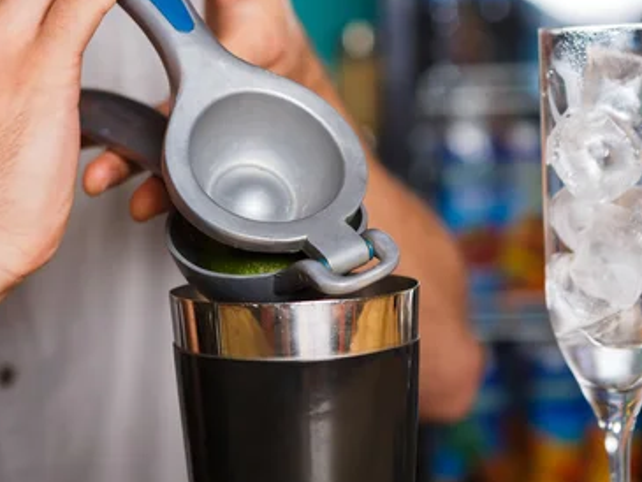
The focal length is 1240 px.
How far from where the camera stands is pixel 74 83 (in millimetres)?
802

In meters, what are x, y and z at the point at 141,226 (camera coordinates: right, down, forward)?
(-0.21, -0.02, 1.46)

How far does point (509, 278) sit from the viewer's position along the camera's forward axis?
8.98 ft

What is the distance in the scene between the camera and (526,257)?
8.98 ft

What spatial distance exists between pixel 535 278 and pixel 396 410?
2.13 meters

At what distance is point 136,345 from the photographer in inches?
56.2

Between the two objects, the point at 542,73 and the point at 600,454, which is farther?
the point at 600,454

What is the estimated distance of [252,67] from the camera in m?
0.72

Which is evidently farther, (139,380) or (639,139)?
(139,380)

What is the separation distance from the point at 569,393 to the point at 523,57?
0.75 m

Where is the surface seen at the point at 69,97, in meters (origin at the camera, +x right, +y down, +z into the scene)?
(-0.16, -0.09, 0.80)

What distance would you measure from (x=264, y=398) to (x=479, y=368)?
35.1 inches

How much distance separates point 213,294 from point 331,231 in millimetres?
76

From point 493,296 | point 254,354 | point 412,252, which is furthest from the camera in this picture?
point 493,296

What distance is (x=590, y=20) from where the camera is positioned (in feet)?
9.00

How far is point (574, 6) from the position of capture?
276cm

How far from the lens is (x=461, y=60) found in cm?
272

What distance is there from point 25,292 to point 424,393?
0.46 metres

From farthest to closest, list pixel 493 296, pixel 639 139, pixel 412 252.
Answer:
pixel 493 296 → pixel 412 252 → pixel 639 139

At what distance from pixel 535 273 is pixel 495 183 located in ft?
0.71

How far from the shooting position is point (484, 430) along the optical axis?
9.19 feet

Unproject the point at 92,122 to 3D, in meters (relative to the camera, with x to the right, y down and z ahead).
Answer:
(-0.16, -0.08, 0.83)

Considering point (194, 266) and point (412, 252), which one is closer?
point (194, 266)
